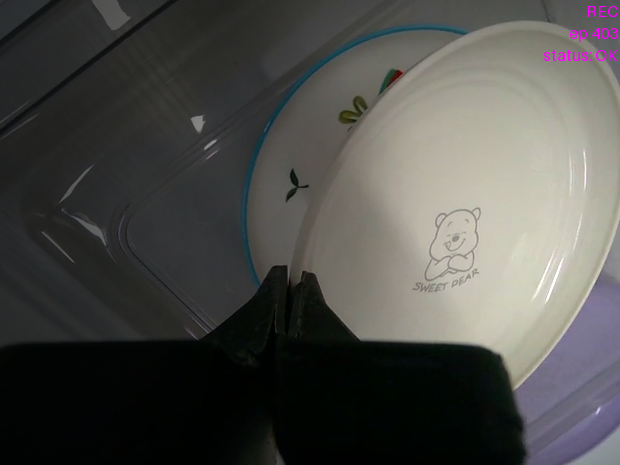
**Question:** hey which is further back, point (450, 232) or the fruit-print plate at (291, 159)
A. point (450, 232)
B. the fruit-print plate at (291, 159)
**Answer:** B

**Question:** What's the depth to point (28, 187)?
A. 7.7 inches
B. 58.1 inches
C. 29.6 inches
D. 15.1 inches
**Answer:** A

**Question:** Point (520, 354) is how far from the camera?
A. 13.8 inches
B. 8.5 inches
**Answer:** B

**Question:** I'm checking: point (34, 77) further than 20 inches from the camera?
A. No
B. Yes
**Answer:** A

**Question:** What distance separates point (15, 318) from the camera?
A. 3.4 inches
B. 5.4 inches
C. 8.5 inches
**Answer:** C

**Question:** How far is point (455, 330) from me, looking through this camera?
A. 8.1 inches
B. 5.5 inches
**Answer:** A

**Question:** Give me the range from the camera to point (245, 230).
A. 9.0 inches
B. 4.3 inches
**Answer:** A

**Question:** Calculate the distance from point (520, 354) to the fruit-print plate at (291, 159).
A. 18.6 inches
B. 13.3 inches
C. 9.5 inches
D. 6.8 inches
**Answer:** D

